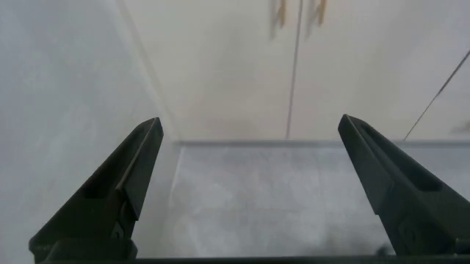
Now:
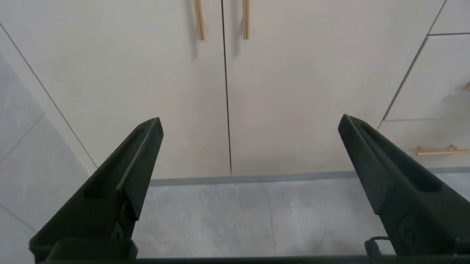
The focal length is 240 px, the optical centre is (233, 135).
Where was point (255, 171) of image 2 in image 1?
[307, 137]
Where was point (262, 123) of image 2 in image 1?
[320, 96]
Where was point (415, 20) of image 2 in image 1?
out of view
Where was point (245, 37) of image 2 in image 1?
[319, 23]
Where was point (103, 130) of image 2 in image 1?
[188, 99]
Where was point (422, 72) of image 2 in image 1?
out of view
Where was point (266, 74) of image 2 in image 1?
[330, 54]
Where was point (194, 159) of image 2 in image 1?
[257, 125]
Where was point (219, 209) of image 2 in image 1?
[273, 168]
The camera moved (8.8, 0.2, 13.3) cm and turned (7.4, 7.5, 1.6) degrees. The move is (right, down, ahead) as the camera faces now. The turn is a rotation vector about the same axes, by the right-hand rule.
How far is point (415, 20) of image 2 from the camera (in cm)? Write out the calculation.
Same point in image 1: out of view, so can't triangulate
Depth ≈ 44.2 cm
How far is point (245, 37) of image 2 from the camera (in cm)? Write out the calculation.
Same point in image 1: (319, 23)
Lens distortion: small
With the camera's turn undone = (319, 23) rotated by (-7.4, -7.5, -1.6) degrees = (279, 60)
Parallax in x = 279 - 245 = 34 px
Pixels from centre = 279 - 233 = 46 px
Depth = (focal length × move right - pixels from centre × move ahead) / parallax = (240 × 8.8 - 46 × 13.3) / 34 = (2112 - 611.8) / 34 = 1500.2 / 34 = 44.1 cm
